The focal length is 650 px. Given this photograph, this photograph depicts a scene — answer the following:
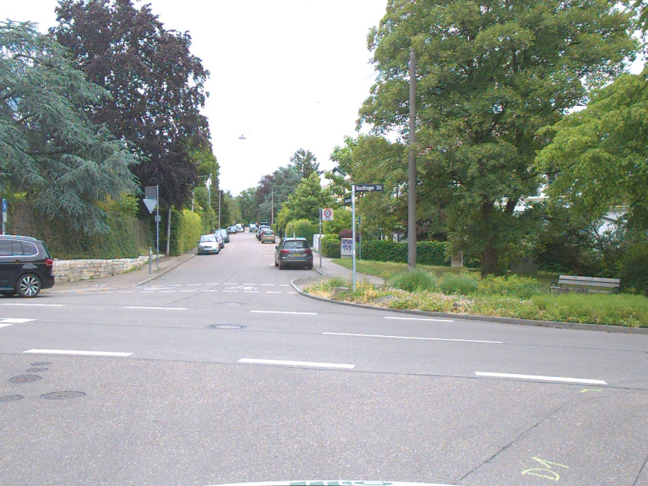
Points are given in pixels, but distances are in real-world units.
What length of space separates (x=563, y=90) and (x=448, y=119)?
627cm

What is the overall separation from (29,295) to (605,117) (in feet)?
54.1

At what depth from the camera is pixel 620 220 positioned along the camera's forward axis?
20375 millimetres

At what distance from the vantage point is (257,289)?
21532mm

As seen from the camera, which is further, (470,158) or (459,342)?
(470,158)

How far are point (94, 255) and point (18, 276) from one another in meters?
11.6

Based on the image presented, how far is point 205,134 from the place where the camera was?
145 feet

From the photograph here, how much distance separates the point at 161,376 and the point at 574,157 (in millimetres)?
14594

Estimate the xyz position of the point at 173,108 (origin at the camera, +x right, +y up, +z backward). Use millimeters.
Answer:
(-10702, 9061, -46004)

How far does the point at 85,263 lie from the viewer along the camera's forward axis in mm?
27396

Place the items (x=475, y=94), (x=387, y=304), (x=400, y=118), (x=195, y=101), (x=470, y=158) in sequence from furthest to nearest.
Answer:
(x=195, y=101)
(x=400, y=118)
(x=475, y=94)
(x=470, y=158)
(x=387, y=304)

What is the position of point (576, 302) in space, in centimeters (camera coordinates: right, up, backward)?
(547, -123, -1431)

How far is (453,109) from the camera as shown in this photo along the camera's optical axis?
90.0 ft

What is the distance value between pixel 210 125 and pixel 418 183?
74.9ft

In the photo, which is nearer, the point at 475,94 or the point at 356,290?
the point at 356,290

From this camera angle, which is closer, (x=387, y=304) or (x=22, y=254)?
(x=387, y=304)

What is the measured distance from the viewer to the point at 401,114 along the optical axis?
31.3 m

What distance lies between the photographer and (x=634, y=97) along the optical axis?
60.7ft

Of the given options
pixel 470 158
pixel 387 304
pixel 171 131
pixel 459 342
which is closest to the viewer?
pixel 459 342

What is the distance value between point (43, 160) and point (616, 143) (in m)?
21.5

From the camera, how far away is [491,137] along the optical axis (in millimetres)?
29679

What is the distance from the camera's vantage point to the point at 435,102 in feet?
92.1

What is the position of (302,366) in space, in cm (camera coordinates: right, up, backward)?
(-27, -143, -797)
